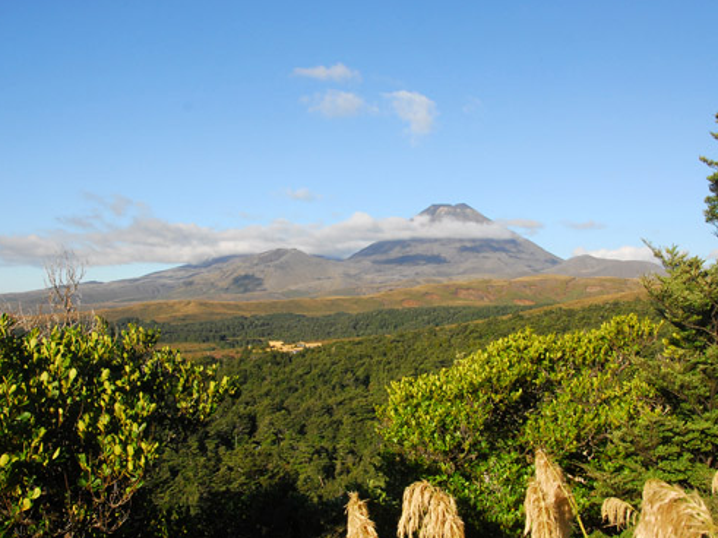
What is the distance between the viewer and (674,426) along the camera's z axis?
49.6 feet

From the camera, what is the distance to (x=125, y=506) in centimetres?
921

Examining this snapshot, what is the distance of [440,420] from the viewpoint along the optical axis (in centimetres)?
1375

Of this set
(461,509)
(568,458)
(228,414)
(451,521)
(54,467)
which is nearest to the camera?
(451,521)

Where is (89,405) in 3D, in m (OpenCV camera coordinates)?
(-5.24, 2.68, 9.81)

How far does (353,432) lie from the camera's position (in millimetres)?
62402

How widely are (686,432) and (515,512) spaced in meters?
7.04

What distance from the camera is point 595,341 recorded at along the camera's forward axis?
65.1 ft

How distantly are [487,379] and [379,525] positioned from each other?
5.34 meters

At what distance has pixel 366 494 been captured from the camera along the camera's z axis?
16416mm

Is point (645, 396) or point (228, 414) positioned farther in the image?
point (228, 414)

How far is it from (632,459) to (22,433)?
16312mm

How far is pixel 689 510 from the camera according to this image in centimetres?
271

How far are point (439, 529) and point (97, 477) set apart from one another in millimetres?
6072

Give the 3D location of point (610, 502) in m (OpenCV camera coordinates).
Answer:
(2.87, 2.66, 5.38)

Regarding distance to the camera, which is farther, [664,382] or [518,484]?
[664,382]

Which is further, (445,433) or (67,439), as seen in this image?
(445,433)

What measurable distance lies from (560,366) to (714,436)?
17.5 ft

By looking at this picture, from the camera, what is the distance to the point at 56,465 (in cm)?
866

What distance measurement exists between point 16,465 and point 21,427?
593 millimetres

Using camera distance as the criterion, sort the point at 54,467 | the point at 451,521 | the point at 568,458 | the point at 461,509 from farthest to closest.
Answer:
the point at 568,458, the point at 461,509, the point at 54,467, the point at 451,521

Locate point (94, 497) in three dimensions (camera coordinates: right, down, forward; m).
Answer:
(-4.21, 3.66, 7.99)

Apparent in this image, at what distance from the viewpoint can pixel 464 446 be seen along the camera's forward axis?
45.0 feet
